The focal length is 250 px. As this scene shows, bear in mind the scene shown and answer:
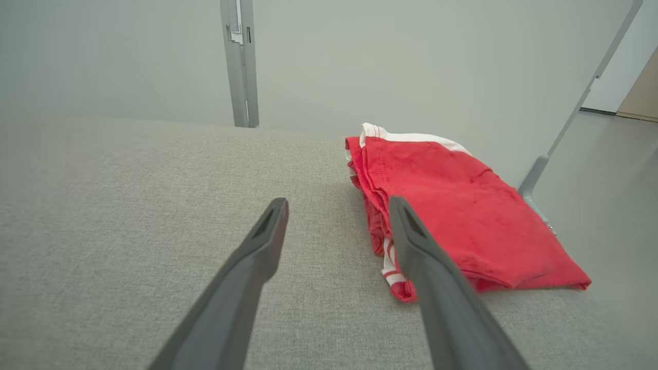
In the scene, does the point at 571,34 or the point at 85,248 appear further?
the point at 571,34

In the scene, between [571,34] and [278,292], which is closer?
[278,292]

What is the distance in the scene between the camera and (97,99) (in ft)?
2.130

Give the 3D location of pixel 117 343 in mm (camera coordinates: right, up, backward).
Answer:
(-132, -100, -151)

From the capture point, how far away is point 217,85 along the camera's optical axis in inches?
24.99

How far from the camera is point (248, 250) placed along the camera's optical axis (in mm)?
81

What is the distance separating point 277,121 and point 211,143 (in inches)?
14.28

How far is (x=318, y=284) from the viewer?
20.2cm

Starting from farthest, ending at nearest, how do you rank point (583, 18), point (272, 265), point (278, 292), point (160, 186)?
1. point (583, 18)
2. point (160, 186)
3. point (278, 292)
4. point (272, 265)

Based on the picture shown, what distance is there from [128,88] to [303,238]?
70.0 cm

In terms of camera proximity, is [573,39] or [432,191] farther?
[573,39]

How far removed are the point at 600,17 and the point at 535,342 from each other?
0.769 metres

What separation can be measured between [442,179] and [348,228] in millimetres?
103

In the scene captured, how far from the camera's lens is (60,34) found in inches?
21.43

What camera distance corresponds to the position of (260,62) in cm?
61.5

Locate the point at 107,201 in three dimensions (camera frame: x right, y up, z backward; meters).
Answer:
(-0.222, -0.018, -0.247)

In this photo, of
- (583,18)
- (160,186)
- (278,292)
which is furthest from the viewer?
(583,18)

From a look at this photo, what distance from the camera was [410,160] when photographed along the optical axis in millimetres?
234

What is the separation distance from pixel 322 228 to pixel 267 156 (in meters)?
0.145

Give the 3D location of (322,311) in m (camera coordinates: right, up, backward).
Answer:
(-0.004, -0.095, -0.186)

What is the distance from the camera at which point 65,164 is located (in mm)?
292

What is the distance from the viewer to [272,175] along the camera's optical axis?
30.8 cm

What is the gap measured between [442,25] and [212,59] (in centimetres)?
54.6
